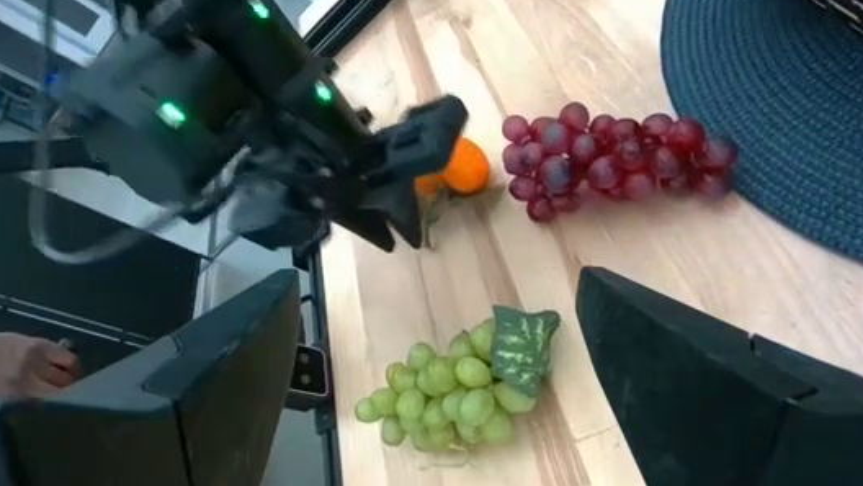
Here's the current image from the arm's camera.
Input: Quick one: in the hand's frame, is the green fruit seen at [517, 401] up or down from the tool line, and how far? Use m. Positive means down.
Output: 0.151
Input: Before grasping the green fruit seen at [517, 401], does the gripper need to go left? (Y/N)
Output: N
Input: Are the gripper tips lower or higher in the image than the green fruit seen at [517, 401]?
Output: higher
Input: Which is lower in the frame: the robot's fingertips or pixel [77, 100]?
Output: the robot's fingertips
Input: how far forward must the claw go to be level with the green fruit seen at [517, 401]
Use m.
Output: 0.136
